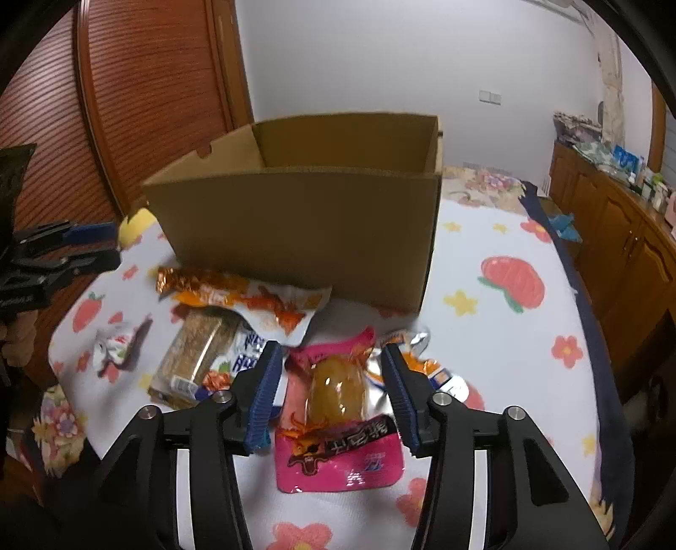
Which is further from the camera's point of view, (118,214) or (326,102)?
(326,102)

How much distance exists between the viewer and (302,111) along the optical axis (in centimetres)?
182.6

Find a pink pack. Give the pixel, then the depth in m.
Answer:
[338,423], 0.129 m

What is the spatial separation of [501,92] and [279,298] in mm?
2079

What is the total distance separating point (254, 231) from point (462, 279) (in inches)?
7.80

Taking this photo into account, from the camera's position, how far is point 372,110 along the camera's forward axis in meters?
1.659

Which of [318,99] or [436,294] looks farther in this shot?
[318,99]

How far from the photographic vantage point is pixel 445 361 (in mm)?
175

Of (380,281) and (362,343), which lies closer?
(362,343)

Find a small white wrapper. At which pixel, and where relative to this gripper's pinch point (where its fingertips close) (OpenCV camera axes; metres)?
(114, 343), offset (-0.230, 0.030, 0.069)

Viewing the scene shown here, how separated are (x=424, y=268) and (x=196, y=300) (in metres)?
0.207

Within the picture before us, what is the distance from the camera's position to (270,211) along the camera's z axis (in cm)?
18.5

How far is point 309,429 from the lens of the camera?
13.2 centimetres

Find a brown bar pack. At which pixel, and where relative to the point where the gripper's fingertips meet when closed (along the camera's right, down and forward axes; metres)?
[199,351], offset (-0.106, 0.020, 0.053)

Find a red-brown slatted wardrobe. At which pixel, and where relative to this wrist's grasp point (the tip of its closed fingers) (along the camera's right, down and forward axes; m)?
(140,106), offset (-0.705, -0.676, 0.468)

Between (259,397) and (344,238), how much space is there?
4.93 inches

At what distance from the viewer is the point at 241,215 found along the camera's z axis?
7.85 inches

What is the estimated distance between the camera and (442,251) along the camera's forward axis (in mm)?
264

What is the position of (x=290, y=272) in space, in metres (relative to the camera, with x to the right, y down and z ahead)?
(-0.036, -0.007, 0.230)

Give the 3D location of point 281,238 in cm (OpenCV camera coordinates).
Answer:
(-3.9, -3.3, 20.2)

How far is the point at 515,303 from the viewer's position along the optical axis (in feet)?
0.655
